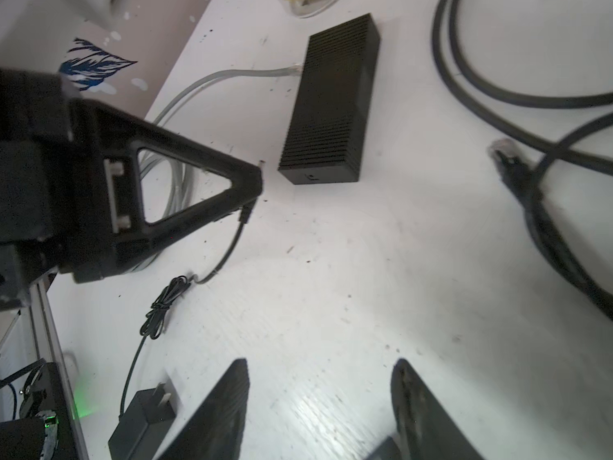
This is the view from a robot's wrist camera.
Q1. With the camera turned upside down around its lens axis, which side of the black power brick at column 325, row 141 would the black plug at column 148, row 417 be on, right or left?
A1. Right.

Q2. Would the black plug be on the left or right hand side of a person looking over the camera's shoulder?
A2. Left.

